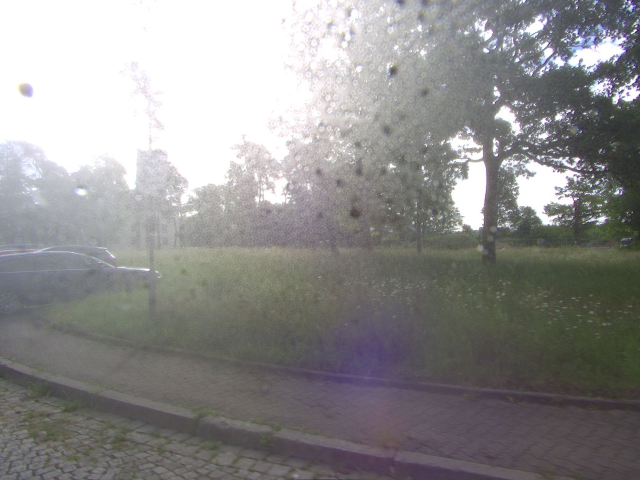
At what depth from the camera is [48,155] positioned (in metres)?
70.9

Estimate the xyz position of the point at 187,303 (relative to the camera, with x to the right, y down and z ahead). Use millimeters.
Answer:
(-2321, 1066, 6873)

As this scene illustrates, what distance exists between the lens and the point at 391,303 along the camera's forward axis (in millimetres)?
6365

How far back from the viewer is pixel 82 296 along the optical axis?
32.4ft

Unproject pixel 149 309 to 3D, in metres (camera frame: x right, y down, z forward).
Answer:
(-3.03, 1.20, 7.01)

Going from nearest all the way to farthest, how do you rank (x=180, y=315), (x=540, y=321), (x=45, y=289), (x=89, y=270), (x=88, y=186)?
(x=540, y=321) < (x=180, y=315) < (x=45, y=289) < (x=89, y=270) < (x=88, y=186)

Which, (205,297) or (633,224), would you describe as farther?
(633,224)

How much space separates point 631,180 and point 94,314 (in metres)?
24.1

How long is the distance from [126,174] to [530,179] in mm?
71313

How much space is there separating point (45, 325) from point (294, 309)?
5321 mm

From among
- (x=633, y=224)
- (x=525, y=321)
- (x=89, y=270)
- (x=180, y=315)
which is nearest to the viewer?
(x=525, y=321)

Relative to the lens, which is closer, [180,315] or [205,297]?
[180,315]

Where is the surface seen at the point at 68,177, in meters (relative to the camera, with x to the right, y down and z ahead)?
(-38.44, -9.12, 60.50)

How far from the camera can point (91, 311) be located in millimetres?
7575

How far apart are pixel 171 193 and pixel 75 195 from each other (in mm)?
63189

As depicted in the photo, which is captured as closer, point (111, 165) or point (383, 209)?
point (383, 209)

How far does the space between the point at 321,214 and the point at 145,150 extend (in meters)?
23.9

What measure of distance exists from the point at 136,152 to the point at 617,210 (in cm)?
4062

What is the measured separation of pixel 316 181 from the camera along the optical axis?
1170 inches

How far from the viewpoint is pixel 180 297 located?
738cm

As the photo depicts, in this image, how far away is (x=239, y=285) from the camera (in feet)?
24.3

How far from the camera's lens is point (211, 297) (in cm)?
713

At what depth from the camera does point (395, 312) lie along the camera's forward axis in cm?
543
